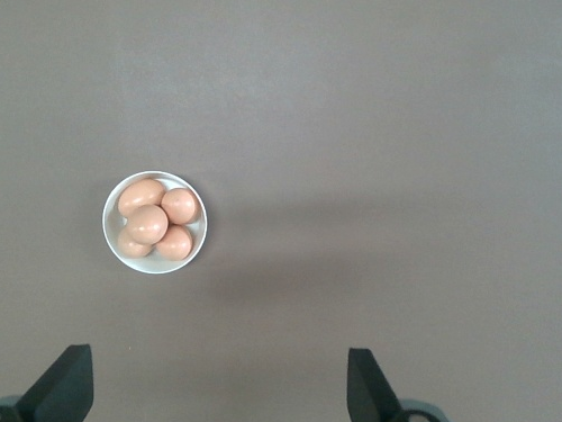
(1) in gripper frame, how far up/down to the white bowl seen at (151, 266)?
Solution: down by 5.7 cm
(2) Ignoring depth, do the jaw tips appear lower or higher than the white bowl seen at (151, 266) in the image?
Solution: lower
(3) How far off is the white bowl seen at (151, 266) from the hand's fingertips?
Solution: 36.1 cm
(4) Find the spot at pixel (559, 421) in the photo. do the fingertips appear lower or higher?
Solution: higher
